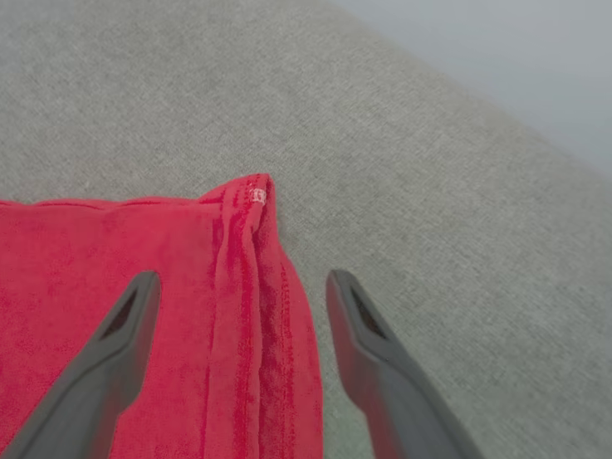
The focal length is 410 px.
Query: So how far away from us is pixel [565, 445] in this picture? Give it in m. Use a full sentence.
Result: Pixel [565, 445] has a depth from the camera of 0.185m.
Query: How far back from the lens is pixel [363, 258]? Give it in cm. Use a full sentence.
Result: The camera sees pixel [363, 258] at a depth of 20.2cm.
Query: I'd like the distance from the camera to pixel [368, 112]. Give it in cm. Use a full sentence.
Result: In camera coordinates, pixel [368, 112] has a depth of 23.8cm.
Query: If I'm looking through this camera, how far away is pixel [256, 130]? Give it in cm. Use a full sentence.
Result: Pixel [256, 130] appears at a camera distance of 22.2cm.
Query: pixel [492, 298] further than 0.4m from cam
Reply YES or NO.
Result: NO
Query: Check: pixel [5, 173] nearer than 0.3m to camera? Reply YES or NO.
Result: YES
